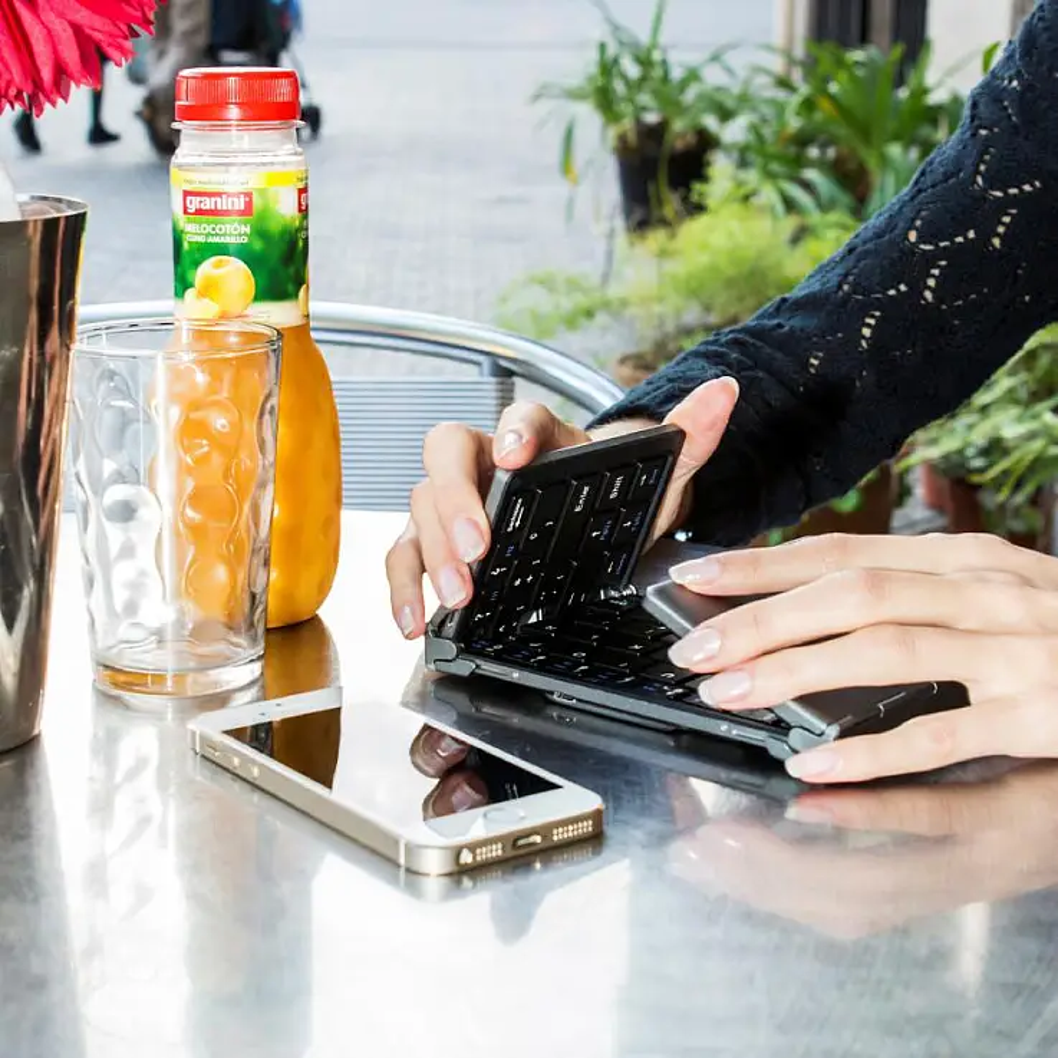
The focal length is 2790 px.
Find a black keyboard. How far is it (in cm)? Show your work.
Location: (576, 573)
Edges: (573, 682), (582, 447)
Size in pixels = √((582 - 573)² + (682 - 447)²) = 235 px
Real size ≈ 6.8 cm
Distance from the camera = focal length · real size / size in pixels = 2790 · 6.8 / 235 = 80.7 cm
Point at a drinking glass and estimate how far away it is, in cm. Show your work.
Location: (174, 498)
Edges: (174, 696), (177, 320)
Size in pixels = √((177 - 174)² + (696 - 320)²) = 376 px
Real size ≈ 10.4 cm
Distance from the camera = focal length · real size / size in pixels = 2790 · 10.4 / 376 = 77.2 cm
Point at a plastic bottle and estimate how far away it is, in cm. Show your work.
Location: (266, 287)
Edges: (218, 68), (313, 610)
Size in pixels = √((313 - 218)² + (610 - 68)²) = 550 px
Real size ≈ 15.7 cm
Distance from the camera = focal length · real size / size in pixels = 2790 · 15.7 / 550 = 79.6 cm
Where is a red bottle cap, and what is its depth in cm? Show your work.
Location: (237, 95)
Edges: (177, 95), (299, 95)
Size in pixels = 299 - 177 = 122 px
Real size ≈ 3.5 cm
Distance from the camera = focal length · real size / size in pixels = 2790 · 3.5 / 122 = 80.0 cm
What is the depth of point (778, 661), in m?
0.73
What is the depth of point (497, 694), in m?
0.79
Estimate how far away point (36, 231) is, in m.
0.70
